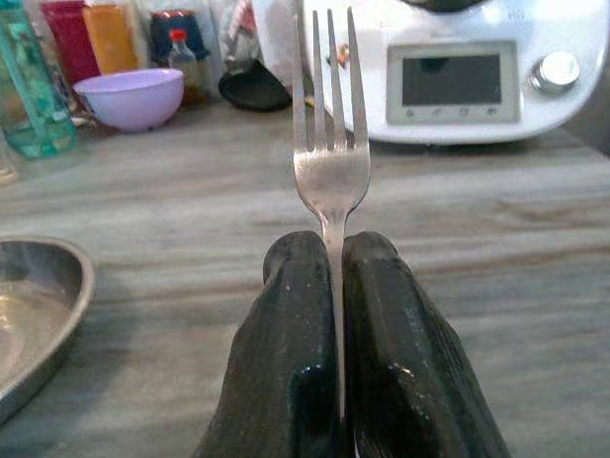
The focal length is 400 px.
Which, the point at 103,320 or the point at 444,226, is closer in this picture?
the point at 103,320

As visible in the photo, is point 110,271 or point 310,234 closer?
point 310,234

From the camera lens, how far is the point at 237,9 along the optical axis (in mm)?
563

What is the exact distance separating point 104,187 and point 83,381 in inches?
9.46

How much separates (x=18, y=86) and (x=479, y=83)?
470mm

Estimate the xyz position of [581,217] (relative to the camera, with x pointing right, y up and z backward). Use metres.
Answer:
(0.189, 0.008, -0.274)

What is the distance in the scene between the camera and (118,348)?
0.198 meters

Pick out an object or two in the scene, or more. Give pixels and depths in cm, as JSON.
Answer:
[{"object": "silver fork", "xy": [331, 176], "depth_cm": 12.1}]

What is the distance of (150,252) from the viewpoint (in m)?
0.272

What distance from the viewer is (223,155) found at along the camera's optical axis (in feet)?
1.401

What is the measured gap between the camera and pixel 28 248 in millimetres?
232

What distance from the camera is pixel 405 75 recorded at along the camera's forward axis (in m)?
0.378

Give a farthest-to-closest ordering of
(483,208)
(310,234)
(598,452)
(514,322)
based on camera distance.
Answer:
(483,208) → (514,322) → (598,452) → (310,234)

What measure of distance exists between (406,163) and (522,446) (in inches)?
10.48

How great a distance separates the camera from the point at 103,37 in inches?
22.00

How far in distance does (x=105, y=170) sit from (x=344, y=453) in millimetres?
418

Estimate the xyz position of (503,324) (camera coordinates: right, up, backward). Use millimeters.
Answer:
(96, -47, -195)

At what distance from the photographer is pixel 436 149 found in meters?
0.394
